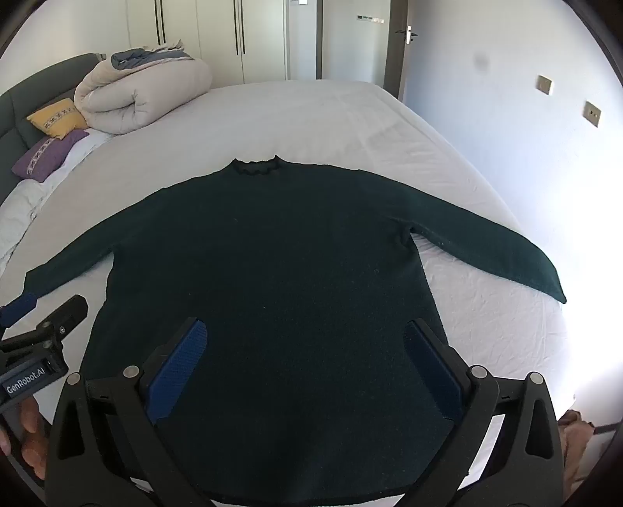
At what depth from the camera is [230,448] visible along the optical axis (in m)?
0.177

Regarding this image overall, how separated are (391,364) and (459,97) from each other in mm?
1666

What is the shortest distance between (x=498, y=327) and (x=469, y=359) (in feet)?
0.285

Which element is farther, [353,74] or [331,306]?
[353,74]

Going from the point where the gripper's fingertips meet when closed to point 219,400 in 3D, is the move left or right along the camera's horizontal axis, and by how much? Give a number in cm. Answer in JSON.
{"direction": "left", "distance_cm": 9.3}

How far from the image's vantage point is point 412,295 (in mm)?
300

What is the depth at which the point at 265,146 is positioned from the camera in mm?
562

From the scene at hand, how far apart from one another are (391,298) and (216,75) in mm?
2386

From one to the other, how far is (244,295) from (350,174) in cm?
32.7

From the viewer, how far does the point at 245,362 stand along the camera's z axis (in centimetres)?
24.2

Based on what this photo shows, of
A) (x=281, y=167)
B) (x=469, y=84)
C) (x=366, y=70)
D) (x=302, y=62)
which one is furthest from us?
(x=366, y=70)

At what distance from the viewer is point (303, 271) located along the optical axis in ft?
1.059

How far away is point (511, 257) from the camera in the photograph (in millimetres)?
338

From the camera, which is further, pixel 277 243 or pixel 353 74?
pixel 353 74

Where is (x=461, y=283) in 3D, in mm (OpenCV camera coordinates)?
(240, 45, 318)

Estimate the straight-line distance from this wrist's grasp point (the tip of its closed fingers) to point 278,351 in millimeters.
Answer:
146

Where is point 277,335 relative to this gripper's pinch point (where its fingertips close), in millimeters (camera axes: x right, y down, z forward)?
(-34, 57, 136)

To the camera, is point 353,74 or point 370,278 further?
point 353,74

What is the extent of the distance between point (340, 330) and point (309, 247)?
0.130 metres

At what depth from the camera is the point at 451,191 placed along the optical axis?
0.462 metres

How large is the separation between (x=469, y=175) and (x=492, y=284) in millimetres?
345

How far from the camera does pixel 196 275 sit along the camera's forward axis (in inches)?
12.34

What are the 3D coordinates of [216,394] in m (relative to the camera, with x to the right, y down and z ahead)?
(-0.097, 0.150, 0.216)

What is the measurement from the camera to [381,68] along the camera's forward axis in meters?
2.591

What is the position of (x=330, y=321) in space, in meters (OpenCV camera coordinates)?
(0.028, 0.080, 0.277)

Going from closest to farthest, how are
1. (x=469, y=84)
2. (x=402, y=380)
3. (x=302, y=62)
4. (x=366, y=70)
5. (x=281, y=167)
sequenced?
(x=402, y=380)
(x=281, y=167)
(x=469, y=84)
(x=302, y=62)
(x=366, y=70)

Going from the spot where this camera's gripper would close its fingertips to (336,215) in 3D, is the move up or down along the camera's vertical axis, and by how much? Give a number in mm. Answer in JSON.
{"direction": "up", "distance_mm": 100}
